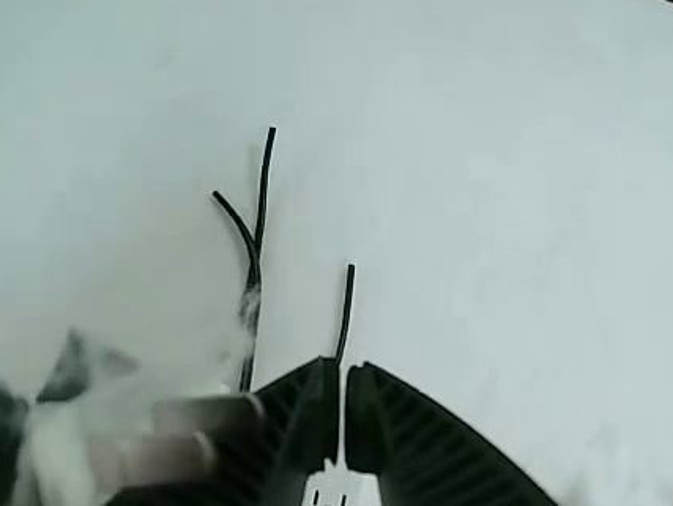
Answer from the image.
[request] what depth is the small white connector near (325, 505) at
(A) 13 in (B) 27 in
[reply] (A) 13 in
[request] what depth is the spot at (658, 437) at
(A) 12 in (B) 6 in
[reply] (A) 12 in
[request] what depth is the spot at (125, 150) at
(A) 9 in (B) 4 in (C) 17 in
[reply] (C) 17 in
[request] what depth is the spot at (476, 33) at
(A) 11 in (B) 37 in (C) 16 in (D) 25 in
[reply] (C) 16 in
[request] what depth is the spot at (624, 473) at
(A) 7 in (B) 12 in
[reply] (B) 12 in
[request] what depth is the spot at (494, 352) at
(A) 6 in (B) 9 in (C) 4 in (D) 13 in
[reply] (D) 13 in
